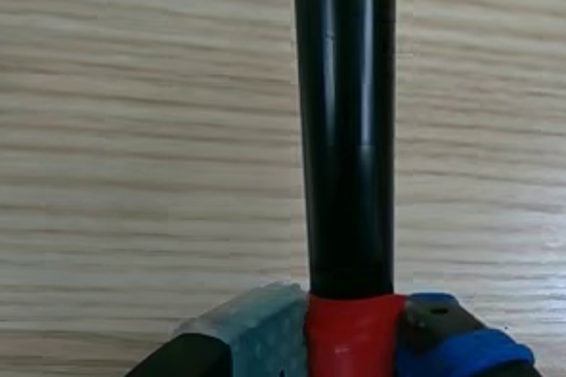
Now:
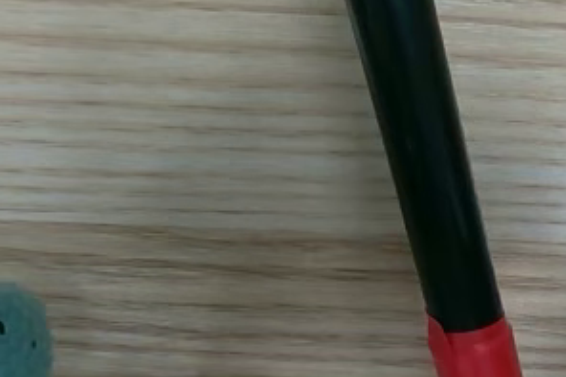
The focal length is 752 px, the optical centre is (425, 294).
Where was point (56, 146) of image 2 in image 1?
[18, 266]
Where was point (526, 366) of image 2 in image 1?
out of view
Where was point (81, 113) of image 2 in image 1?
[42, 240]
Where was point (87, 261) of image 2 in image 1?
[37, 362]
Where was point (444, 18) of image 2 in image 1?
hidden
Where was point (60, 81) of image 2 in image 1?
[26, 213]
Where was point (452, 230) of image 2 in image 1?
moved
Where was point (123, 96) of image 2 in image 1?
[80, 226]
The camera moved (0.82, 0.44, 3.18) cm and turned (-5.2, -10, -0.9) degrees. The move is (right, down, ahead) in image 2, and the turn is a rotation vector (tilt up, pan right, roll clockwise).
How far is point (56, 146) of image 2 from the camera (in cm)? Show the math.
Same point in image 1: (18, 266)
Lens distortion: small
Without the rotation = (18, 266) rotated by (5.2, 10, 0.9) degrees = (173, 197)
Shift in x = 173 - 56 = 117 px
Pixels from centre = 173 - 425 = -252 px
Depth = (focal length × move right - pixels from centre × move ahead) / shift = (752 × 0.82 - (-252) × 3.18) / 117 = (616.64 - (-801.36)) / 117 = 1418 / 117 = 12.1 cm
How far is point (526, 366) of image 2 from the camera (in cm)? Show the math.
Same point in image 1: out of view, so can't triangulate
Depth by eye ≈ 15.3 cm
